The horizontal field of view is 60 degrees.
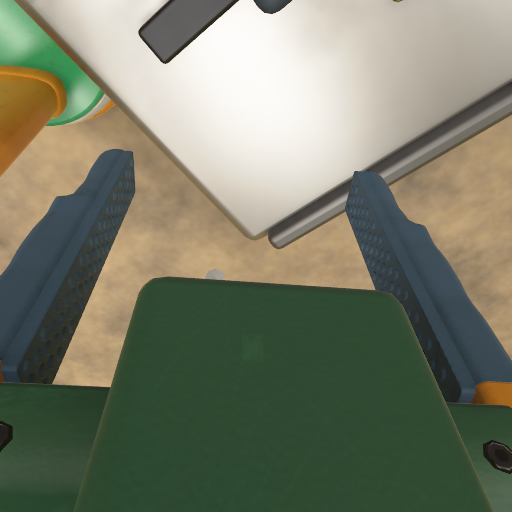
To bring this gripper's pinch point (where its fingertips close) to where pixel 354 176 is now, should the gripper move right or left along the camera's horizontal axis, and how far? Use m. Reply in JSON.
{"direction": "right", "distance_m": 0.041}

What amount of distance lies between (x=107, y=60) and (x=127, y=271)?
4.063ft

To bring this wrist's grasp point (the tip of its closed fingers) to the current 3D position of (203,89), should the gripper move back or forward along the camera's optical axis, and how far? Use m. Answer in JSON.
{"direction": "forward", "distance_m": 0.197}

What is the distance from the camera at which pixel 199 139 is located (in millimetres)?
391

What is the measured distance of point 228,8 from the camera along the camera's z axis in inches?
12.23

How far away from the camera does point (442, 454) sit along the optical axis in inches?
1.40

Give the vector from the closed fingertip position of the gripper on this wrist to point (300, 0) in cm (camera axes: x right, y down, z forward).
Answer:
(3.7, -15.9, 15.6)

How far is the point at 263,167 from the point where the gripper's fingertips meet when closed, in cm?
25.0

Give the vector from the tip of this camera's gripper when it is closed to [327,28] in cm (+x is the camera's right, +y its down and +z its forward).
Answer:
(5.9, -14.5, 16.8)

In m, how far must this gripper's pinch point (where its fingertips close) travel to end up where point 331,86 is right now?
0.236

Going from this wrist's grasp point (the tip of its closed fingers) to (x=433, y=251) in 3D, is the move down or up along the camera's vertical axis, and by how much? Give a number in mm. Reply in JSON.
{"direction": "down", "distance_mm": 27}

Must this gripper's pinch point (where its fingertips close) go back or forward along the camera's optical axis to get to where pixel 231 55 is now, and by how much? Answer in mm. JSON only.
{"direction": "forward", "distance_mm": 180}

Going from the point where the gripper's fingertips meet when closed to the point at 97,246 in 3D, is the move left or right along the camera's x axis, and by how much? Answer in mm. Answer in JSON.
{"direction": "left", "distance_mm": 39}

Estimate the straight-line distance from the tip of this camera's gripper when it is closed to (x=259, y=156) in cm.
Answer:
24.4

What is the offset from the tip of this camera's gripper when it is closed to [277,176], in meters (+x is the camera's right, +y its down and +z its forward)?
(0.025, -0.047, 0.249)

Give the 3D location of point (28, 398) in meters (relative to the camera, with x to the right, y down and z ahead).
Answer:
(-0.031, 0.020, 0.060)

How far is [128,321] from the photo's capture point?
5.534 ft

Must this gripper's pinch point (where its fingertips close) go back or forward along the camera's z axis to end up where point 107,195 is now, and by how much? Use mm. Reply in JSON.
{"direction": "back", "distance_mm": 37}

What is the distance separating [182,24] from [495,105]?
258 mm

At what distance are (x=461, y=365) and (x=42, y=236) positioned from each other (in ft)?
0.327
